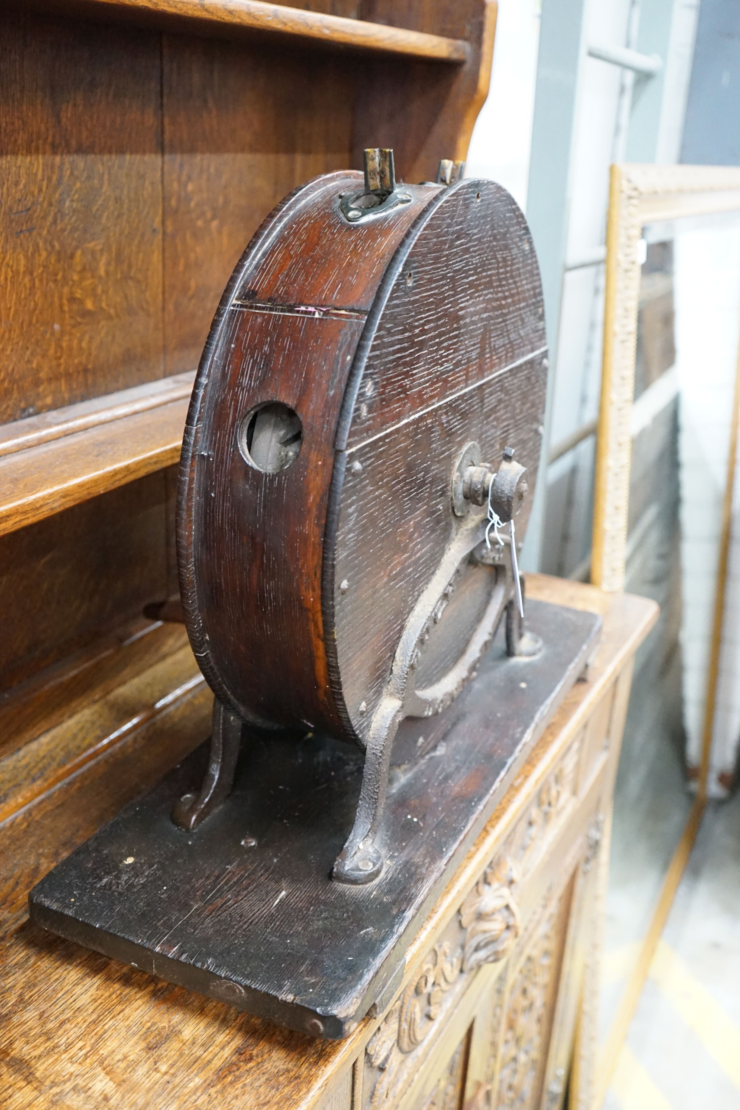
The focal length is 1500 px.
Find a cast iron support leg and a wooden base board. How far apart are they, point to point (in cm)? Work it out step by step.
Cast iron support leg: at (370, 799), depth ~ 108.3 cm
Wooden base board: at (291, 845), depth ~ 110.7 cm
Gap across the image ~ 6.9 cm
Depth gap = 110.7 - 108.3 = 2.4 cm
Total distance = sqrt(gap across the image**2 + depth gap**2) = sqrt(6.9**2 + 2.4**2) = 7.3 cm
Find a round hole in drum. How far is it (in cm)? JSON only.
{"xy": [271, 437], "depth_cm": 100.7}
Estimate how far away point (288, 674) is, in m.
1.037
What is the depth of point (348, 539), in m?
0.990
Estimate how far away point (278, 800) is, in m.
1.155
